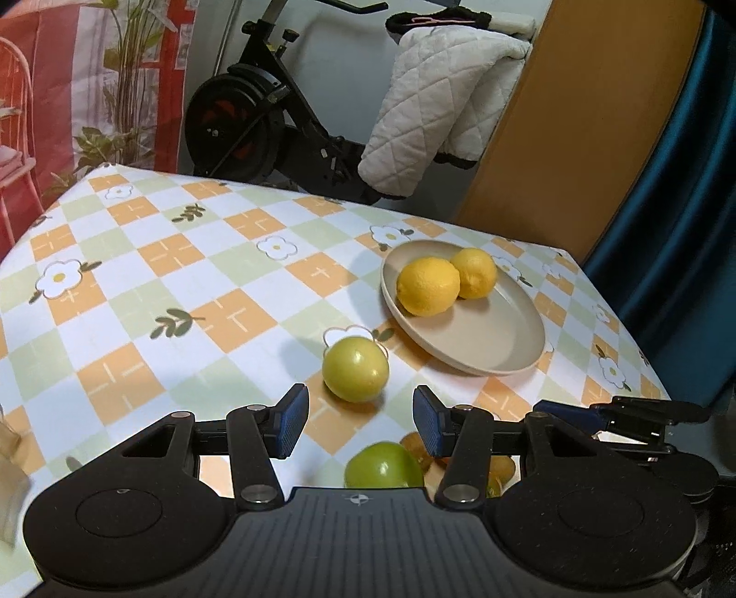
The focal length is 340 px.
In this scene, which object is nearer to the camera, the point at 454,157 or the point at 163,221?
the point at 163,221

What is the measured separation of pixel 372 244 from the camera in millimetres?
417

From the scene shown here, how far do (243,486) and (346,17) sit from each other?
145.8 centimetres

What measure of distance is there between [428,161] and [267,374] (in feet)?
2.378

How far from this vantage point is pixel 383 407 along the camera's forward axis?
25.8 cm

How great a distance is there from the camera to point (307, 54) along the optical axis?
1.088 m

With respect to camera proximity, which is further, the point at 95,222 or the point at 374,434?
the point at 95,222

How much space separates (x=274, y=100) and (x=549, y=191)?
0.875 m

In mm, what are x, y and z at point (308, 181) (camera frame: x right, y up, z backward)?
(-175, 454, -1132)

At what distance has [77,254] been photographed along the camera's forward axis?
266 millimetres

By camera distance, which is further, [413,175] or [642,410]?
[413,175]

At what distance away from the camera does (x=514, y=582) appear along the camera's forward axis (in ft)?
0.113

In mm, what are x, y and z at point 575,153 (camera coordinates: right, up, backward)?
(430, 314, -532)

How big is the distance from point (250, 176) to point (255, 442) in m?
1.280

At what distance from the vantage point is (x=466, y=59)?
0.601 meters

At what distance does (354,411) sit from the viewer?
249 mm

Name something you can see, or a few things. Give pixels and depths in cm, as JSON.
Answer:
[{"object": "beige plate", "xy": [488, 341], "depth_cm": 34.2}, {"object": "orange panel", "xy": [575, 115], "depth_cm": 48.6}, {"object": "quilted white cover", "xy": [437, 101], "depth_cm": 67.0}, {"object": "green fruit", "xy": [384, 467], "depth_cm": 17.8}, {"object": "pale yellow-green fruit", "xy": [355, 368], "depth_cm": 22.9}]

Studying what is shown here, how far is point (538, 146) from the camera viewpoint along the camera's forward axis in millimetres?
557
